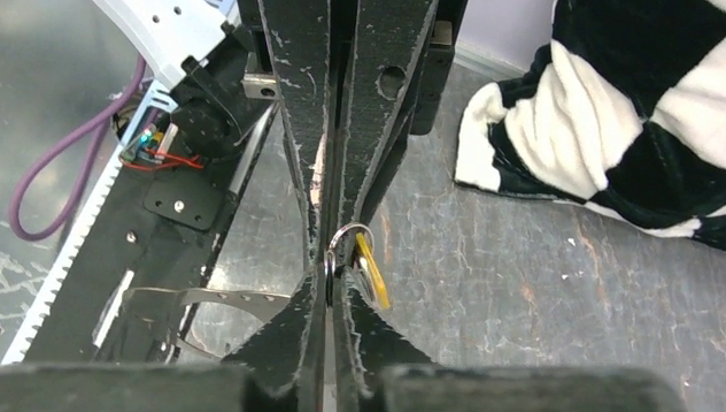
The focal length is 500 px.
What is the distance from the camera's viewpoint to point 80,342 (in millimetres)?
414

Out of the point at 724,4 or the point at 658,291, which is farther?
the point at 658,291

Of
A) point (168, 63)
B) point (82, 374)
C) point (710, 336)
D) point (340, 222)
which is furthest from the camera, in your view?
point (710, 336)

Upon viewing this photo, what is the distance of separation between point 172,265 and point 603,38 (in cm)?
45.8

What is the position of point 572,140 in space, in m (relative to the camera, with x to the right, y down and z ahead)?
(0.221, -0.068, 0.538)

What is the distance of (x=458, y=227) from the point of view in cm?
56.9

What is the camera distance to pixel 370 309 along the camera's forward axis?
0.350 ft

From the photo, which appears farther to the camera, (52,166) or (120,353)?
(52,166)

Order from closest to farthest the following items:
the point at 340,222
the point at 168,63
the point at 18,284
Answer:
the point at 340,222 → the point at 168,63 → the point at 18,284

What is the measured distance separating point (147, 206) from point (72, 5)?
9.81 inches

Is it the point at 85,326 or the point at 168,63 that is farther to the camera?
the point at 85,326

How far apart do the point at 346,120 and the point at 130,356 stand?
0.377 m

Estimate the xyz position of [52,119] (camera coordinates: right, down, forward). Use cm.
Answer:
(-30.7, -8.6, 47.4)

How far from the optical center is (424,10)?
5.11 inches

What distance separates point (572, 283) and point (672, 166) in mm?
163

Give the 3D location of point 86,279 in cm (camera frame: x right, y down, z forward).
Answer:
(-25.0, 6.6, 43.2)

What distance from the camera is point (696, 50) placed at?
416 millimetres

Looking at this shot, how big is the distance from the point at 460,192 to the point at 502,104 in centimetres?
12.4

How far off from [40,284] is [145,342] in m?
0.105

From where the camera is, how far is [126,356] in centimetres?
42.4

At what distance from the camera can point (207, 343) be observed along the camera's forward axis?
0.448 meters

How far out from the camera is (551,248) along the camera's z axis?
0.596 m

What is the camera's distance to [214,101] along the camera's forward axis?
384 millimetres
